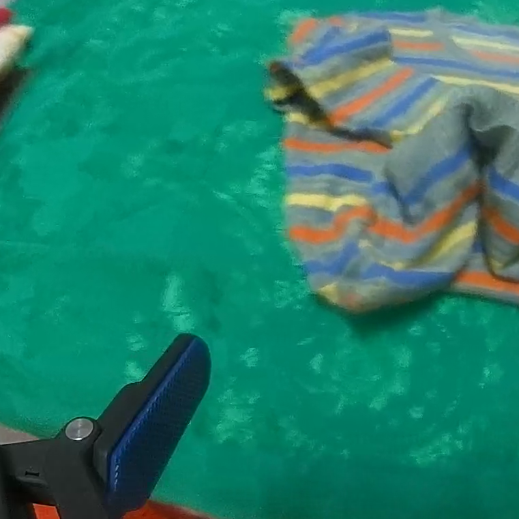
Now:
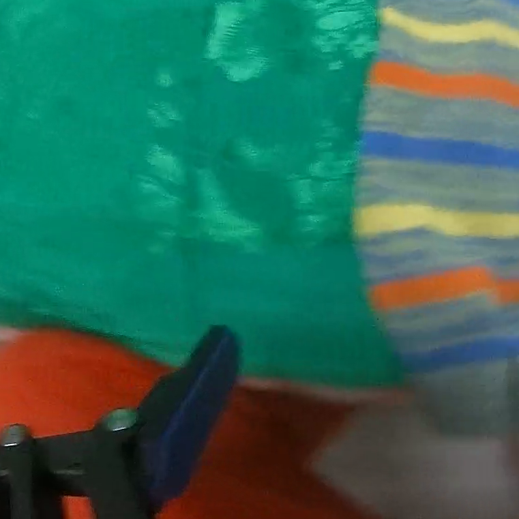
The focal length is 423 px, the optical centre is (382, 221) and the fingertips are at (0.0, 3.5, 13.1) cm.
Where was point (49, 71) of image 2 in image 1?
[62, 281]
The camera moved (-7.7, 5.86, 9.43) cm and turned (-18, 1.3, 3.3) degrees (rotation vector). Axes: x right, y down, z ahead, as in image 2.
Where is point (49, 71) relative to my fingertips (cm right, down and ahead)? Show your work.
Match in image 1: (62, 281)
Lens distortion: too large to triangulate
Depth by eye ≈ 15.6 cm
Right of the camera ≈ -17.1 cm
Down from the camera ≈ -7.7 cm
From the fingertips = (right, down, depth) - fingertips = (-17.1, -7.7, 15.6) - (0.0, 3.5, 13.1) = (-17.1, -11.2, 2.5) cm
Would the fingertips close on that exact spot? no
